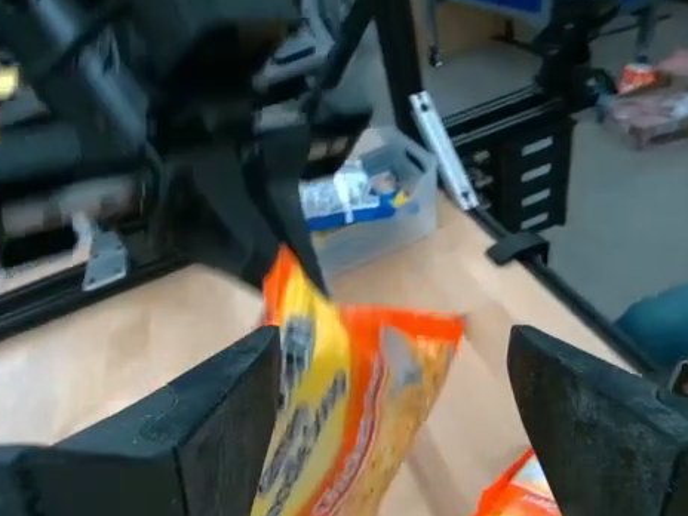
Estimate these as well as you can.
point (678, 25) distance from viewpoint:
2758mm
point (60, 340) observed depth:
551mm
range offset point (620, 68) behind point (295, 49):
1508mm
